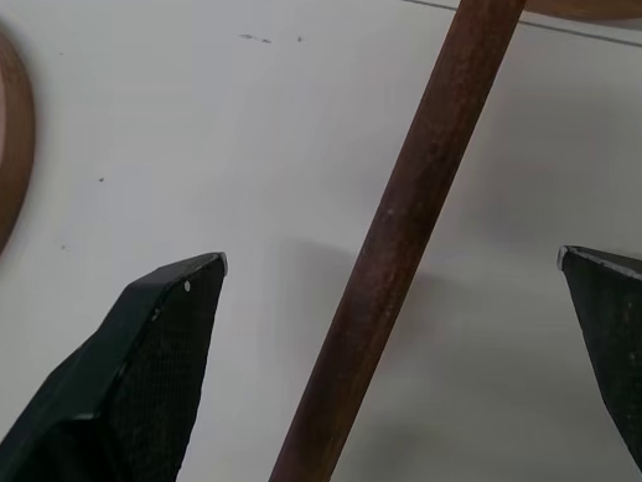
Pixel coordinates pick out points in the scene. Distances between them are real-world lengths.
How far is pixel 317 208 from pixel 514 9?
2.92 inches

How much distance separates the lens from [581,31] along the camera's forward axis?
13.0cm

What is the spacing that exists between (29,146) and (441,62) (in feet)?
0.494

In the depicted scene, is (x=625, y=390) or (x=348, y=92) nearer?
(x=625, y=390)

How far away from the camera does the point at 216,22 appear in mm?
171

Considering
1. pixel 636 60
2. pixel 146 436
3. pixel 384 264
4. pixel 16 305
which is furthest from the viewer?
pixel 16 305

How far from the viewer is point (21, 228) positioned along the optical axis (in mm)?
175

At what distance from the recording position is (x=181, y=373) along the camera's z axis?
0.258ft

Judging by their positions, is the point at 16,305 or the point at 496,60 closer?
the point at 496,60

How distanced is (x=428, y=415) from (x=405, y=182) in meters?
0.046

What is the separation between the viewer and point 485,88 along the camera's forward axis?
87mm

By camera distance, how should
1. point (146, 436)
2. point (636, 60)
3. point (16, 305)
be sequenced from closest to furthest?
1. point (146, 436)
2. point (636, 60)
3. point (16, 305)

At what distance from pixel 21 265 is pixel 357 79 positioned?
13.0 cm

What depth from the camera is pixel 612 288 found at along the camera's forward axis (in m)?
0.079

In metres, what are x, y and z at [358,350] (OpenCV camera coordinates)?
(0.007, 0.020, 0.089)

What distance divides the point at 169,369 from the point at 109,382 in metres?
0.014

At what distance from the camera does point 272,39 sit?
6.44 inches

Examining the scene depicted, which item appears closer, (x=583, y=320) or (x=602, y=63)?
(x=583, y=320)

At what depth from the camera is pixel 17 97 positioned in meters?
0.174

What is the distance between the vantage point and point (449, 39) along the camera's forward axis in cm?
8.8

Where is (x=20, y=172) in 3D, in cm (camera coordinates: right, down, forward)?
(-10.3, -2.3, 17.0)

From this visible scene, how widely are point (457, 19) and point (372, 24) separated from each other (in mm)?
73

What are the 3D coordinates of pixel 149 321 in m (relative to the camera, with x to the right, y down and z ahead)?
(-0.024, 0.011, 0.069)
